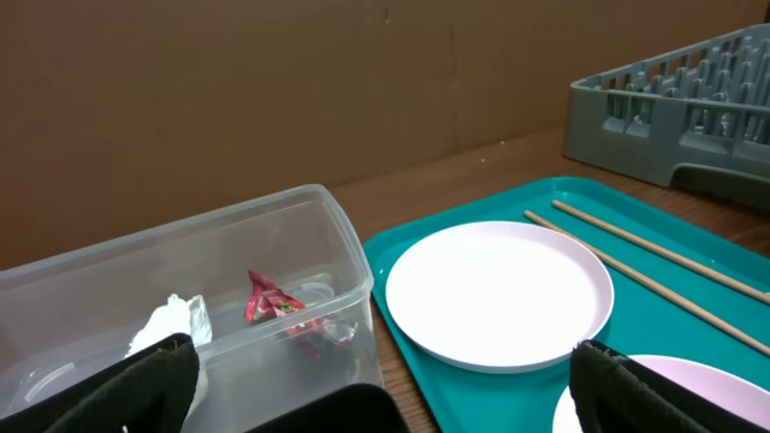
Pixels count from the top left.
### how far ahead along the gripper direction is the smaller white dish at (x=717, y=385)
approximately 7.1 cm

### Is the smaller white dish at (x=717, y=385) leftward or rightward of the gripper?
right

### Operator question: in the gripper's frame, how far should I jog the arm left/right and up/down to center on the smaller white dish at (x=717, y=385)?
right: 17.2 cm / down: 9.3 cm

